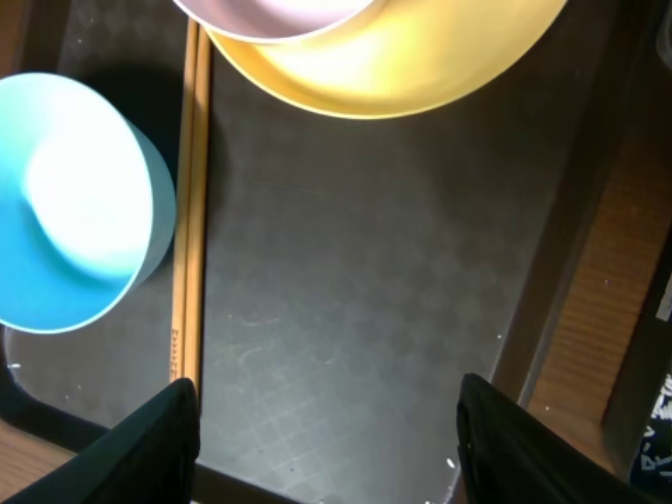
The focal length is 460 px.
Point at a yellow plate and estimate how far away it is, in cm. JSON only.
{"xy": [387, 69], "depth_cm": 22.0}
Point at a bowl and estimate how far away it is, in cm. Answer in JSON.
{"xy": [51, 188], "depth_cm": 25.6}
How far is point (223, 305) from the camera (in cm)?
24.7
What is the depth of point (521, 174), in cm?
21.6
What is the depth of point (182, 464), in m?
0.085
